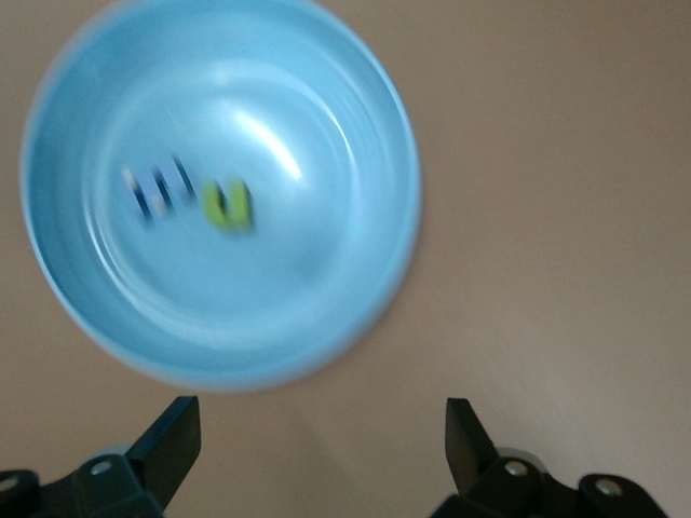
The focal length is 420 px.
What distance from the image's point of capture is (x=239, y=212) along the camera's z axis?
0.22 meters

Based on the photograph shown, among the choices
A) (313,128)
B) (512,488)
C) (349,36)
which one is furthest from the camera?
(313,128)

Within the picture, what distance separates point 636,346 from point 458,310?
3.99 inches

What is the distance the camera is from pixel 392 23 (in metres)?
0.23

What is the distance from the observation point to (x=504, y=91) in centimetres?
22.7

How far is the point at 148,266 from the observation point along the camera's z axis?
0.23m

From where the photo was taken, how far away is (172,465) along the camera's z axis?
127 millimetres

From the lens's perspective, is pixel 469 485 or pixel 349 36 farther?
pixel 349 36

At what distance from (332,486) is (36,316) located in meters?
0.20

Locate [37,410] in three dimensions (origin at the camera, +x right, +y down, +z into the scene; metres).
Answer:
(-0.182, 0.086, 0.242)

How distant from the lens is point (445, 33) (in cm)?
22.6

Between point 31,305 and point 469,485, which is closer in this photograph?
point 469,485

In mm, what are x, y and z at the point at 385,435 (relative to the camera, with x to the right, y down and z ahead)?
(21, 97, 236)

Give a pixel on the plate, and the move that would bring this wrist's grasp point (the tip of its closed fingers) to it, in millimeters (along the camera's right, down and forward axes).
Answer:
(323, 314), offset (-3, -36, 55)

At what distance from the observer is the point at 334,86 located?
216 millimetres

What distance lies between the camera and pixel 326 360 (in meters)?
0.23

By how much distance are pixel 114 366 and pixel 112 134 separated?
0.13 meters

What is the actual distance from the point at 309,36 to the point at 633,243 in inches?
8.09
